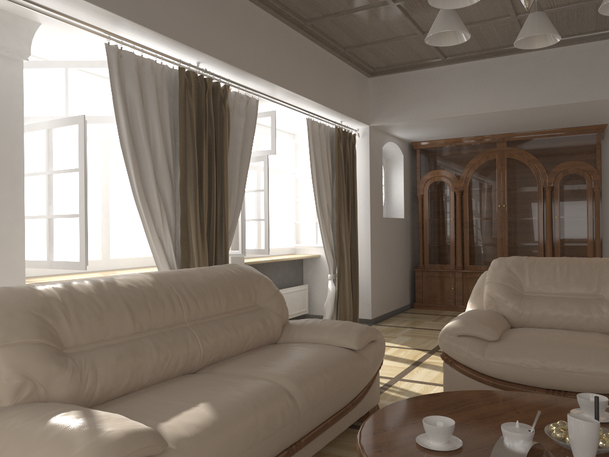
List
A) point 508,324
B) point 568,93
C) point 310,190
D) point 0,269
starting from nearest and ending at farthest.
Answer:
point 0,269 < point 508,324 < point 568,93 < point 310,190

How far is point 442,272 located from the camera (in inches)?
279

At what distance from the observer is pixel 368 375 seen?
2.82 m

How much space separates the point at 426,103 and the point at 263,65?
2.31m

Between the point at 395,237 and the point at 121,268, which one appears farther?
the point at 395,237

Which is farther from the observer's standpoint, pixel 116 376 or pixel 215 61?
pixel 215 61

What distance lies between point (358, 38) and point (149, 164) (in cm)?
262

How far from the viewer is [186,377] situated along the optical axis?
2.31 m

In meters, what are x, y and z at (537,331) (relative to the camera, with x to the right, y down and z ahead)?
(1.40, 0.62, 3.16)

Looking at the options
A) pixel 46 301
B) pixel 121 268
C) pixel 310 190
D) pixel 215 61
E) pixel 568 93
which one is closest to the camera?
pixel 46 301

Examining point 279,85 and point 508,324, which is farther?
point 279,85

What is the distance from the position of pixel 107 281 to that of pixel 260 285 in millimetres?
1002

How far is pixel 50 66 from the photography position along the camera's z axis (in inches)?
135

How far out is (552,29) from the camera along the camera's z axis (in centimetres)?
194

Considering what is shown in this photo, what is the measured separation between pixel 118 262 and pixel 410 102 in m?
3.57

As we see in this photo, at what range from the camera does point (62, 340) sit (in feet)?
6.38

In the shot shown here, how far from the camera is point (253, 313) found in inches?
115

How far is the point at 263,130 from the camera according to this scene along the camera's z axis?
19.7 feet

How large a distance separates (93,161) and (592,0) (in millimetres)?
4120

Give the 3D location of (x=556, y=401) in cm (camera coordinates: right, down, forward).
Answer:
(103, 70, 215)

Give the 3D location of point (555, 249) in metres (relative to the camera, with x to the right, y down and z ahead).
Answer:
(3.08, 0.25, 6.46)

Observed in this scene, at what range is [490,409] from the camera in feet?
6.75

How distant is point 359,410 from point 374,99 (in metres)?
4.10
